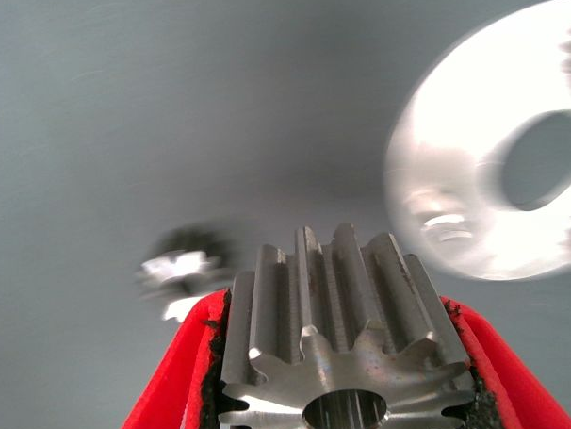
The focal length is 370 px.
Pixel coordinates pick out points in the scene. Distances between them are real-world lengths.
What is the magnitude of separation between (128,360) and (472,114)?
0.805ft

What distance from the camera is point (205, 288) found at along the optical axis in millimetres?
210

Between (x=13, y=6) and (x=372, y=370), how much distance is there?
0.180 m

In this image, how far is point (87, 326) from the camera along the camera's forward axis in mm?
225

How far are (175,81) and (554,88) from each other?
16.4cm

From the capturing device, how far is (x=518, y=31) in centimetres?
14.7

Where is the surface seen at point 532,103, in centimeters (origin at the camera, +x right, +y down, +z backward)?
(11.0, -4.9, -15.9)

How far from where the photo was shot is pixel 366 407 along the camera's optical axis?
7.7cm

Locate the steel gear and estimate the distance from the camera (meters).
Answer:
(342, 352), 0.065 meters

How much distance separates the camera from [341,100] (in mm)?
162

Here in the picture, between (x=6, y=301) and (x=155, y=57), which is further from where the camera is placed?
(x=6, y=301)

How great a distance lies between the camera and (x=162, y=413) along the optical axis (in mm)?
63

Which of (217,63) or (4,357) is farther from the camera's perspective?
(4,357)

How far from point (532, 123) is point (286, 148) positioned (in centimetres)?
11.3

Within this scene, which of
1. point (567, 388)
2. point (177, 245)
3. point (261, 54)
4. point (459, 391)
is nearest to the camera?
point (459, 391)

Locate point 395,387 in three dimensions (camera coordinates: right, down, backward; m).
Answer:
(0.021, 0.033, -0.069)

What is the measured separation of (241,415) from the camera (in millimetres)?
72

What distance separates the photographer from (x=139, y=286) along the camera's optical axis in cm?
20.9
